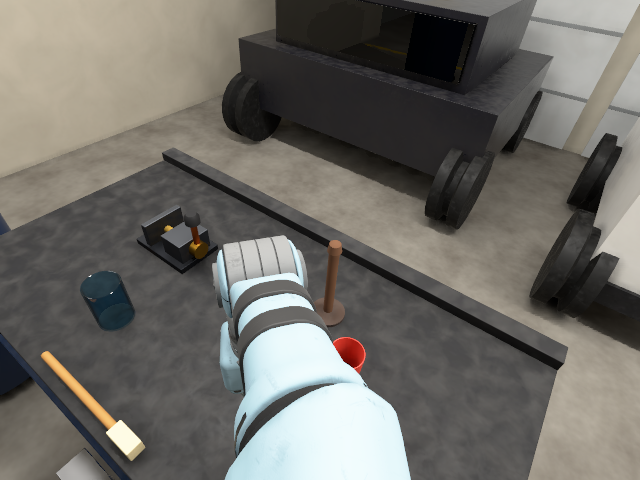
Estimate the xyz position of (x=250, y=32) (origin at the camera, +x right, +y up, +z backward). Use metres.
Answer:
(-0.736, 2.197, -4.041)

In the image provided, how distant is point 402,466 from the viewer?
13.9 centimetres

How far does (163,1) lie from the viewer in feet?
10.37

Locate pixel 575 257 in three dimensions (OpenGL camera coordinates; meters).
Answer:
(1.214, -0.083, -1.813)

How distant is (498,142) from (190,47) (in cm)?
283.0

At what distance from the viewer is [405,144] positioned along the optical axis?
8.367ft

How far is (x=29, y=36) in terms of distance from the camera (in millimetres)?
2541

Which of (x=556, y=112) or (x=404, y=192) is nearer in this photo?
(x=404, y=192)

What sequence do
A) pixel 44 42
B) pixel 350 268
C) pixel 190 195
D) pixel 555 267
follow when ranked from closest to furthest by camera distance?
1. pixel 350 268
2. pixel 190 195
3. pixel 555 267
4. pixel 44 42

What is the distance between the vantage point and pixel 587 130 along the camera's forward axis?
341.1 centimetres

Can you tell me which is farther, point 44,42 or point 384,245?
point 44,42

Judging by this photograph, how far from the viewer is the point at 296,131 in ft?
11.69

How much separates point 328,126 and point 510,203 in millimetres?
1494

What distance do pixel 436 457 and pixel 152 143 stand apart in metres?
3.28

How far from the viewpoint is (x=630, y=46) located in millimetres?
2961

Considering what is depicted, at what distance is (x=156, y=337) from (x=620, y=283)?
2032 millimetres

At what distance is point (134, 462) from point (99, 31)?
10.663 ft

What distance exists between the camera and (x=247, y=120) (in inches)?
122.92

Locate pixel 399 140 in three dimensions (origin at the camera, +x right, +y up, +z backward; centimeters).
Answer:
(53.4, 66.8, -256.1)

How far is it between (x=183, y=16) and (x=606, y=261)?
363.1 cm

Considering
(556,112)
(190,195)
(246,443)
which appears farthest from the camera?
(556,112)

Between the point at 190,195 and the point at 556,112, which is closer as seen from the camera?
the point at 190,195

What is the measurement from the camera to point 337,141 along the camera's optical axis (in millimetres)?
3464
